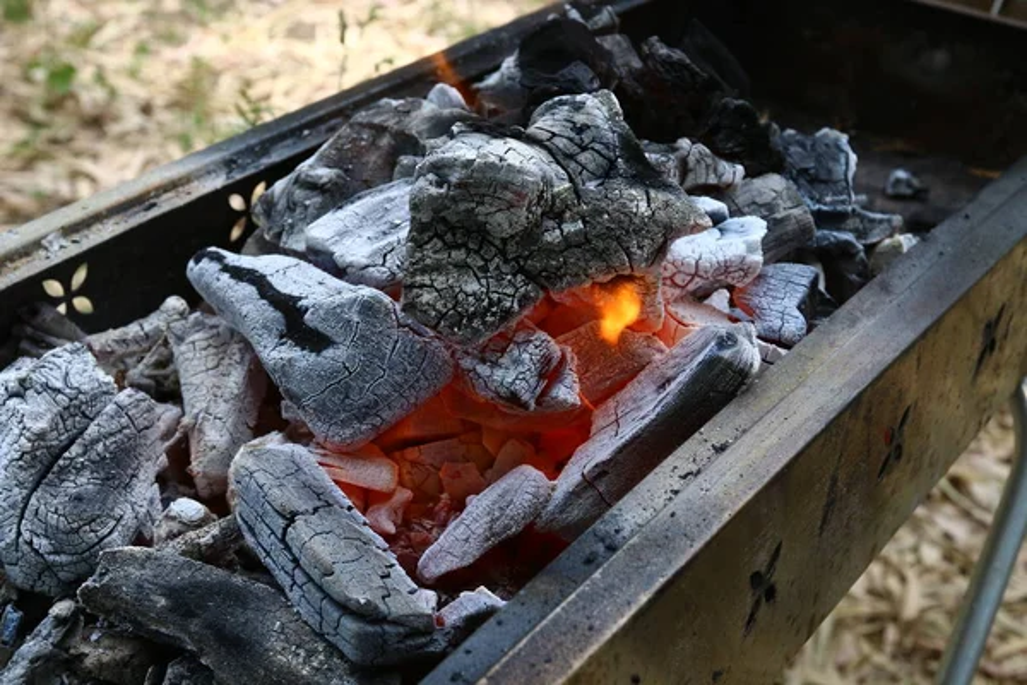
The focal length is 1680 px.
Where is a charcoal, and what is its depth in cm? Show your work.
Location: (536, 218)
Opposite edges: (406, 276), (649, 166)
Apparent span = sqrt((649 - 406)^2 + (276 - 166)^2) = 267 px
Real span ≈ 9.5 cm
Depth = focal length * real span / apparent span = 1680 * 9.5 / 267 = 59.8 cm
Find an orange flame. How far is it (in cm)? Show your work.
Location: (618, 312)
Opposite edges: (605, 339), (630, 285)
Apparent span = sqrt((630 - 605)^2 + (339 - 285)^2) = 60 px
Real span ≈ 2.3 cm
Depth = focal length * real span / apparent span = 1680 * 2.3 / 60 = 64.4 cm
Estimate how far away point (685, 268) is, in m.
0.662
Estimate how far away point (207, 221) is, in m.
0.744
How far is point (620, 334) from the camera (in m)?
0.639
